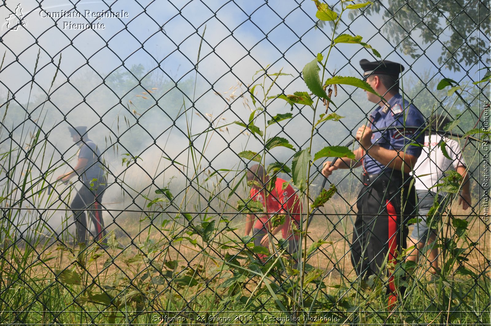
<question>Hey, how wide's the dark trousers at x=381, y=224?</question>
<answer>0.39 metres</answer>
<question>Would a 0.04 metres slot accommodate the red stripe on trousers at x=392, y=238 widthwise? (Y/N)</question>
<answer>N</answer>
